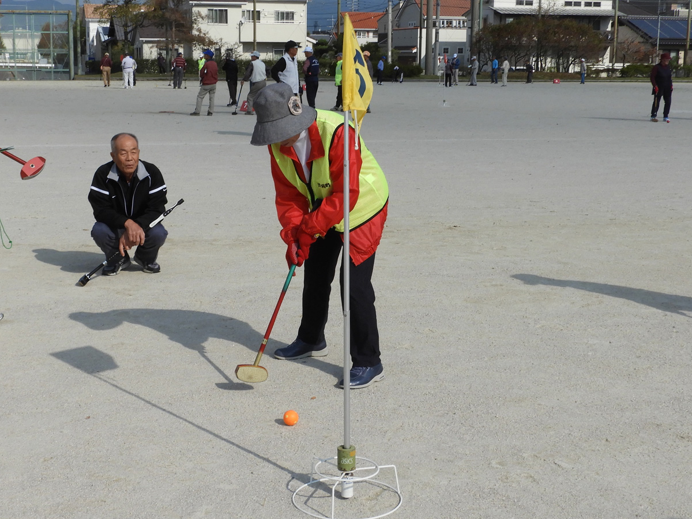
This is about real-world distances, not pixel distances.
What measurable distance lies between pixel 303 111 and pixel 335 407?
1434 mm

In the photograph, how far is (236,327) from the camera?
218 inches

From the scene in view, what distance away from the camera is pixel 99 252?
24.6 feet

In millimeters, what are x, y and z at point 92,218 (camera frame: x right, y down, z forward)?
(-2560, -410, 8773)

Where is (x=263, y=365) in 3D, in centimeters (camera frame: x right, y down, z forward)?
(-46, 59, 489)

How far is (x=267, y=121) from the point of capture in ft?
13.3

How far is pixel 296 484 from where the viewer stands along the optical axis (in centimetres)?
345

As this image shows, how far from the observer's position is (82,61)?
67.3 meters

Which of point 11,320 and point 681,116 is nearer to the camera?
point 11,320

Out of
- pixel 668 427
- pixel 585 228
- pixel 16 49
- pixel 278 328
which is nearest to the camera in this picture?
pixel 668 427

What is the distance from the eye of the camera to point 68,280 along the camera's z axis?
6561 millimetres

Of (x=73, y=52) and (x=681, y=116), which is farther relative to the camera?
(x=73, y=52)

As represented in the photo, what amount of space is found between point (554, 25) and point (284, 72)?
5867 cm

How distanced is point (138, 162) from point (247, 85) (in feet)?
124

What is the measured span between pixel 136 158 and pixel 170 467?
367cm

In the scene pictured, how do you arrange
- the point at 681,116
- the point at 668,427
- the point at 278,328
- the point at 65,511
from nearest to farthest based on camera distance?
1. the point at 65,511
2. the point at 668,427
3. the point at 278,328
4. the point at 681,116

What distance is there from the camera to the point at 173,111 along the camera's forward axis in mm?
23044

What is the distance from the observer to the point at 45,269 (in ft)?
22.5

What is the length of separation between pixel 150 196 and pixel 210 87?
592 inches

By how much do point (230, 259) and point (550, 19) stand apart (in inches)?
2886

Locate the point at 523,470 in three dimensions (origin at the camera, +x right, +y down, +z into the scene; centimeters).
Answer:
(72, 85, 359)

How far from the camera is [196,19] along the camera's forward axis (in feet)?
249

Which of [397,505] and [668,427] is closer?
[397,505]
